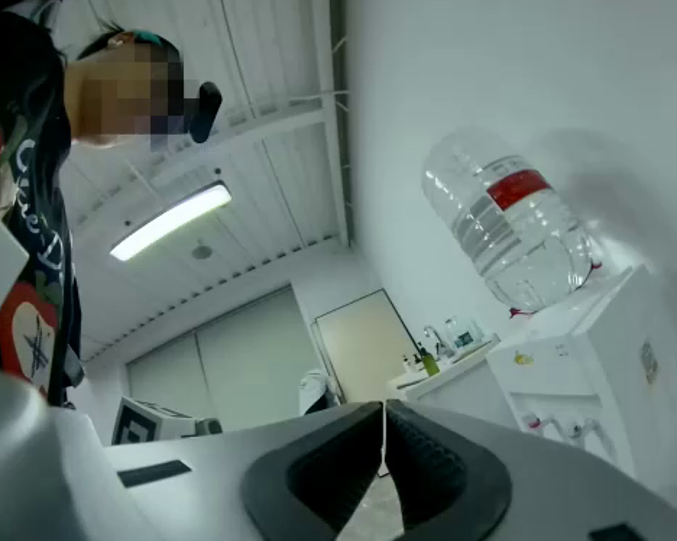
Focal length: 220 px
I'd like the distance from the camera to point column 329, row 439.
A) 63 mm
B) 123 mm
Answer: A
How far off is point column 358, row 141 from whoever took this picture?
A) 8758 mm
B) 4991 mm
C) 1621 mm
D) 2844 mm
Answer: C
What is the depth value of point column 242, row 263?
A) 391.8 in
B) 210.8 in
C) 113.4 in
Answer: C
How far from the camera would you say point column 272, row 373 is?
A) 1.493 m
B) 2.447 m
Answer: B
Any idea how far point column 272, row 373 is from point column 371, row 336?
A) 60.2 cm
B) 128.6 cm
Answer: B
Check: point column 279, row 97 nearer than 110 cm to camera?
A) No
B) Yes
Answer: A
